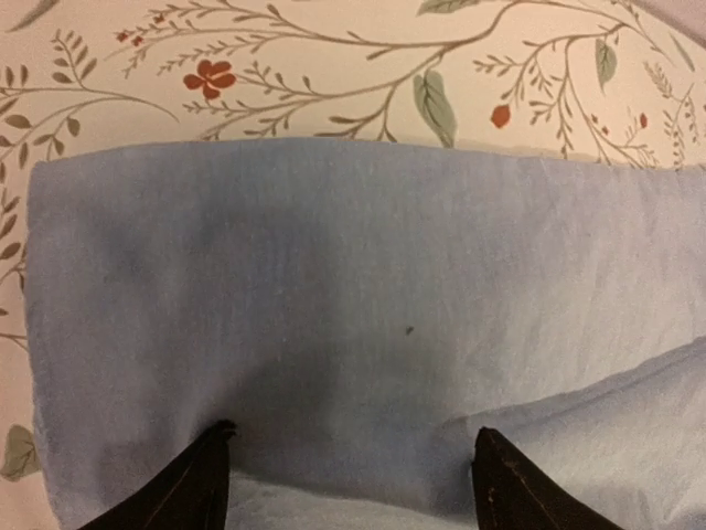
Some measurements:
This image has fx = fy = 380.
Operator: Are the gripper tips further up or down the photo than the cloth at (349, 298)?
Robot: down
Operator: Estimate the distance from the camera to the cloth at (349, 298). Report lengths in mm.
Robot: 99 mm
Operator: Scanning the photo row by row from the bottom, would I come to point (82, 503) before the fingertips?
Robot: yes
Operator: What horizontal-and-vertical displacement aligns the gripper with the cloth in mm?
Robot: left: 1 mm, up: 35 mm
